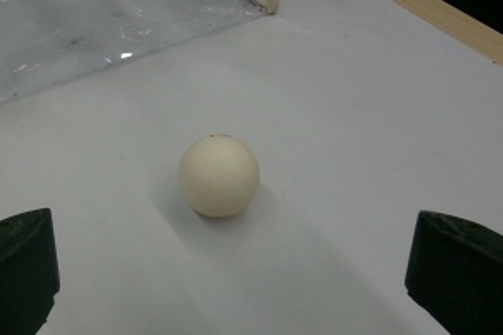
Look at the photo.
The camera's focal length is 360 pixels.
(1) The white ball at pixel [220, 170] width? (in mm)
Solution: 38 millimeters
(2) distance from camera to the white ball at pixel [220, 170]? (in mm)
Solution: 161 millimeters
